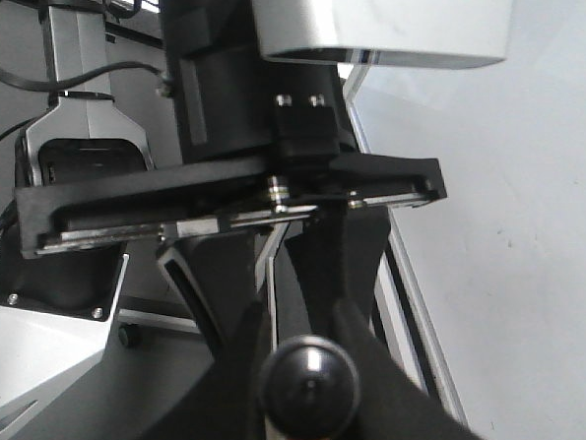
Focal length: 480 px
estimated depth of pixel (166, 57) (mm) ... 166
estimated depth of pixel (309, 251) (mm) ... 183
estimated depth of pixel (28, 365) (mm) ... 402
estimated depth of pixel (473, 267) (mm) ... 430
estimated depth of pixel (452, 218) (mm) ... 474
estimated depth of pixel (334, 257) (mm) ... 169
